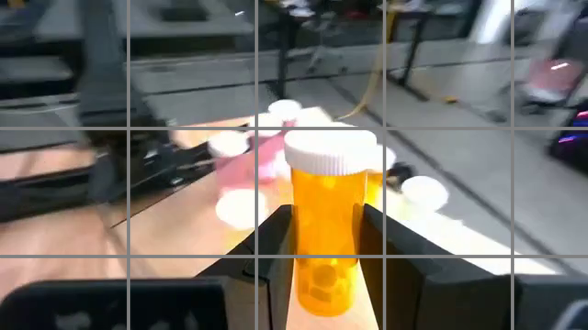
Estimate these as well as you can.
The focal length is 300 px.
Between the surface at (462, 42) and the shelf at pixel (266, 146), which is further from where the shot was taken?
Seen from the camera, of the shelf at pixel (266, 146) and the surface at (462, 42) the further one is the surface at (462, 42).
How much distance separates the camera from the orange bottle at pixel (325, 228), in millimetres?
Looking through the camera, the orange bottle at pixel (325, 228) is about 92 millimetres away.
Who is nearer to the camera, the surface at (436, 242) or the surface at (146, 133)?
Checking the surface at (436, 242) against the surface at (146, 133), the one with less depth is the surface at (436, 242).
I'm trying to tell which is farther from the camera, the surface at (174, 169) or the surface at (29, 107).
For the surface at (174, 169) versus the surface at (29, 107), the deeper object is the surface at (29, 107).
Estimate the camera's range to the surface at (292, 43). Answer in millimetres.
The camera depth at the surface at (292, 43) is 3388 millimetres.
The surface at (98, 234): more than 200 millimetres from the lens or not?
Yes
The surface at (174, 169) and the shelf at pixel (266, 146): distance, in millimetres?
The surface at (174, 169) and the shelf at pixel (266, 146) are 267 millimetres apart.
